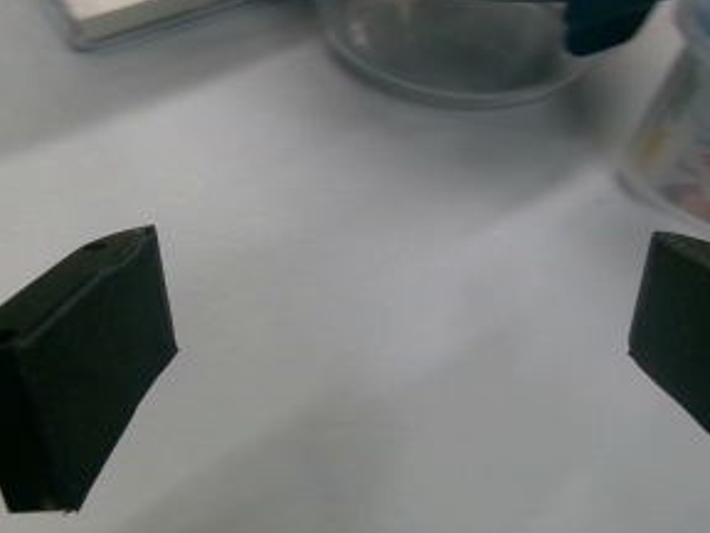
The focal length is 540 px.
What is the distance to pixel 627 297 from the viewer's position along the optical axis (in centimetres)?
16.2

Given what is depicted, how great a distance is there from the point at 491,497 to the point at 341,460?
3.7 centimetres

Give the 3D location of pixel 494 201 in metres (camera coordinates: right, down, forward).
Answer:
(0.048, -0.022, 0.182)

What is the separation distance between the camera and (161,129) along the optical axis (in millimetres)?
195

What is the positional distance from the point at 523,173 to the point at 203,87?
12.7cm

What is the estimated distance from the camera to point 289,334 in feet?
0.486

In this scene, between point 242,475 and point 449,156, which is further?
point 449,156

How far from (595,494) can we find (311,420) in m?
0.071

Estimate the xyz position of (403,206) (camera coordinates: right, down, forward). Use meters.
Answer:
(0.016, -0.020, 0.179)

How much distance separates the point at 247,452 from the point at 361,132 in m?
0.121

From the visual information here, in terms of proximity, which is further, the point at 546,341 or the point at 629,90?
the point at 629,90

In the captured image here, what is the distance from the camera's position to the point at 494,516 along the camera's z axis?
0.402ft

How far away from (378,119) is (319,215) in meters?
0.053

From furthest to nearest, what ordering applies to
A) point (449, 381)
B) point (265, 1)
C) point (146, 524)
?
point (265, 1) > point (449, 381) > point (146, 524)

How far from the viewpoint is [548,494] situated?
4.96 inches

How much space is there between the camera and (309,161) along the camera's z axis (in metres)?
0.189

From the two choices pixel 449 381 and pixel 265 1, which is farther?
pixel 265 1

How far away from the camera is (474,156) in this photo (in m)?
0.194

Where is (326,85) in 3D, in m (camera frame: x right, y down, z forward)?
(-0.011, -0.073, 0.214)

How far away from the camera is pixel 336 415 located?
0.135 metres

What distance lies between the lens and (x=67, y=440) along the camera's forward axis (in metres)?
0.069

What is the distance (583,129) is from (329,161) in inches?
3.94

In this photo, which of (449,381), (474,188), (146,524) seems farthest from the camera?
(474,188)
